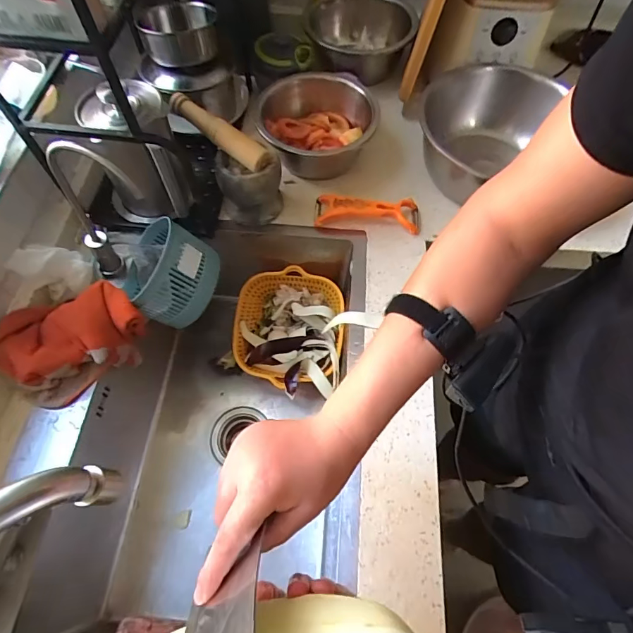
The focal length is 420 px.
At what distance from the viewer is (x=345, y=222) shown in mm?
708

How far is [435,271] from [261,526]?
244 millimetres

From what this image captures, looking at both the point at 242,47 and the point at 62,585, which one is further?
the point at 242,47

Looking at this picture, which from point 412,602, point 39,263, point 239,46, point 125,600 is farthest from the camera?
point 239,46

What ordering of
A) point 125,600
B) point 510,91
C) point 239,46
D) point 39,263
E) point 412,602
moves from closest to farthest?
1. point 412,602
2. point 39,263
3. point 125,600
4. point 510,91
5. point 239,46

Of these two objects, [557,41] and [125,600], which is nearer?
[125,600]

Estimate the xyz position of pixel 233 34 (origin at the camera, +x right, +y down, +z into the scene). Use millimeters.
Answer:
(-156, -531, 789)

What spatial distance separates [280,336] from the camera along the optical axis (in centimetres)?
79.8

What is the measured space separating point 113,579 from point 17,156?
63.7cm

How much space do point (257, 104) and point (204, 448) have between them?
63.5 cm

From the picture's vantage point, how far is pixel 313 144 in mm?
762

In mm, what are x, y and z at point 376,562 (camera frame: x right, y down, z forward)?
(70, 287, 489)

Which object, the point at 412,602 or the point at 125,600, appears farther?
the point at 125,600

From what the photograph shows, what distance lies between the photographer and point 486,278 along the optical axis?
34.8 centimetres

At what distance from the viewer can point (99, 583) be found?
63.7cm

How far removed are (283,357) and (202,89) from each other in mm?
491

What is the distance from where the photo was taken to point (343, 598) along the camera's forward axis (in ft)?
1.00

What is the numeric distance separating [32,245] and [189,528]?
495 mm

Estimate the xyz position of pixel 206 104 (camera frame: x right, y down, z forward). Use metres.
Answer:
(-0.197, -0.378, 0.747)

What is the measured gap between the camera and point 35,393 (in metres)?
0.56

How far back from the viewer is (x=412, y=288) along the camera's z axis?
1.234ft

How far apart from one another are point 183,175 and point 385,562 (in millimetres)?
576

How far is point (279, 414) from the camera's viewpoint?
2.597 ft
